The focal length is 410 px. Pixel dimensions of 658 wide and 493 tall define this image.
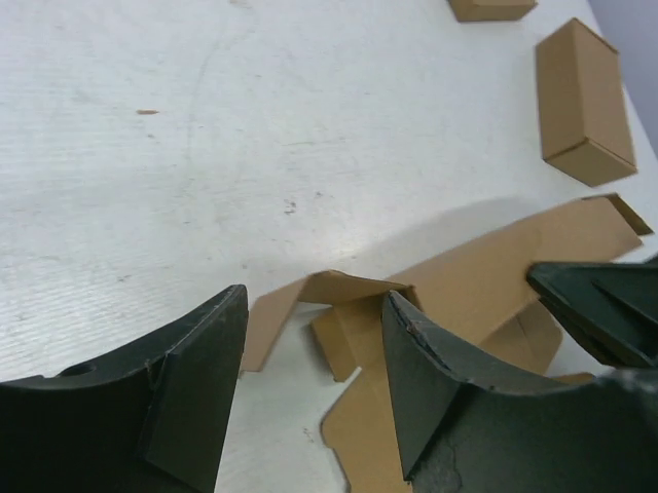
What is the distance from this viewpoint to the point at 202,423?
0.10 metres

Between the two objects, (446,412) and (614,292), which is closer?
(446,412)

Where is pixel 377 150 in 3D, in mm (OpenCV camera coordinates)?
(43, -86, 345)

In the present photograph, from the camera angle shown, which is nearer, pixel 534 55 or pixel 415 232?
pixel 415 232

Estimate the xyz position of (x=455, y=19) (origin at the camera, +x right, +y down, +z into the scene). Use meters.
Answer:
(0.146, -0.263, 0.453)

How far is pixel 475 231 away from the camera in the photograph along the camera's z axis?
37.5 centimetres

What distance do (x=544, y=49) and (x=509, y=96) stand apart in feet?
0.36

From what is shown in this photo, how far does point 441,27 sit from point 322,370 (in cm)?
38.5

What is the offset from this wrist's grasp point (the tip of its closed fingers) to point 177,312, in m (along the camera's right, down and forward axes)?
(-0.083, 0.019, 0.088)

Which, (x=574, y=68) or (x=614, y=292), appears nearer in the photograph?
(x=614, y=292)

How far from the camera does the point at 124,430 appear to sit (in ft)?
0.21

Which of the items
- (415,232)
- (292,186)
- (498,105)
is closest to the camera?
(292,186)

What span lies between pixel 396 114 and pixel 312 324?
0.21 m

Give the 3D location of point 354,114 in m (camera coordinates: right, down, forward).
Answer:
(0.023, -0.116, 0.342)

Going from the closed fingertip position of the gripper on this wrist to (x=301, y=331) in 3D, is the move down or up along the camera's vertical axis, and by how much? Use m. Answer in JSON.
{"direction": "down", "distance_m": 0.036}

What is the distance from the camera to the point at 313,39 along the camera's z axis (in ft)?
1.13

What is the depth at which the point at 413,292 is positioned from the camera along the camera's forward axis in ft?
0.69

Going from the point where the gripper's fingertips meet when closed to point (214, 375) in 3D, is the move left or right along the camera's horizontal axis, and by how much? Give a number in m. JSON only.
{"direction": "left", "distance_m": 0.026}

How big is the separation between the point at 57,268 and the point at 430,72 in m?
0.37

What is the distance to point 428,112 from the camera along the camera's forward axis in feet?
1.27

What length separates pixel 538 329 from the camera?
0.37 metres

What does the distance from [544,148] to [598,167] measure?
0.207 feet

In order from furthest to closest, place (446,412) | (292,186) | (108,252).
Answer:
(292,186) → (108,252) → (446,412)

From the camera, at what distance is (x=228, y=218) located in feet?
0.88

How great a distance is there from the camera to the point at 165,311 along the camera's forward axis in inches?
9.22

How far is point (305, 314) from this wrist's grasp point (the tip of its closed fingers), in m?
0.13

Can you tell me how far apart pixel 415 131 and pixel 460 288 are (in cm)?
19.8
